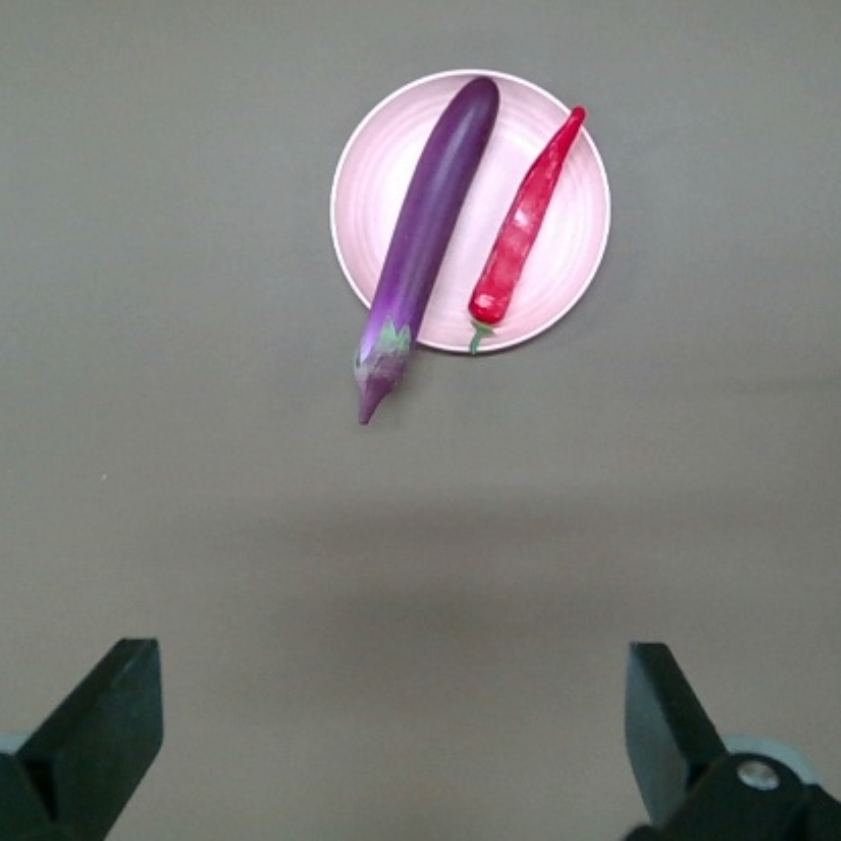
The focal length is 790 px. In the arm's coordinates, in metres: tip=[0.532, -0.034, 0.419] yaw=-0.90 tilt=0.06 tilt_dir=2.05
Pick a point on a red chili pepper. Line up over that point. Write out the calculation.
Red chili pepper: at (491, 296)
Going straight down, the gripper lands at: (464, 401)
Offset right in the picture ≈ 0.021 m
Offset up in the picture ≈ 0.076 m
Picture right, in the arm's axes = (cos(yaw), sin(yaw)) = (cos(-0.90), sin(-0.90)) = (0.622, -0.783)
Picture up, in the arm's axes = (-sin(yaw), cos(yaw)) = (0.783, 0.622)
Move = offset right · picture right + offset up · picture up = 0.021 · (0.622, -0.783) + 0.076 · (0.783, 0.622) = (0.073, 0.031) m
New position = tip + move = (0.532, -0.034) + (0.073, 0.031) = (0.605, -0.003) m
Length of the move = √(0.073² + 0.031²) = 0.079 m
Lined up already (within 0.02 m)? 0.079 ≥ 0.02, so no
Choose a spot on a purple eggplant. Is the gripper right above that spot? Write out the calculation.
Purple eggplant: at (461, 137)
Going straight down, the gripper lands at: (464, 401)
Offset right in the picture ≈ 0.002 m
Offset up in the picture ≈ 0.183 m
Picture right, in the arm's axes = (cos(yaw), sin(yaw)) = (cos(-0.90), sin(-0.90)) = (0.622, -0.783)
Picture up, in the arm's axes = (-sin(yaw), cos(yaw)) = (0.783, 0.622)
Move = offset right · picture right + offset up · picture up = 0.002 · (0.622, -0.783) + 0.183 · (0.783, 0.622) = (0.145, 0.112) m
New position = tip + move = (0.532, -0.034) + (0.145, 0.112) = (0.677, 0.078) m
Length of the move = √(0.145² + 0.112²) = 0.183 m
Lined up (within 0.02 m)? 0.183 ≥ 0.02, so no
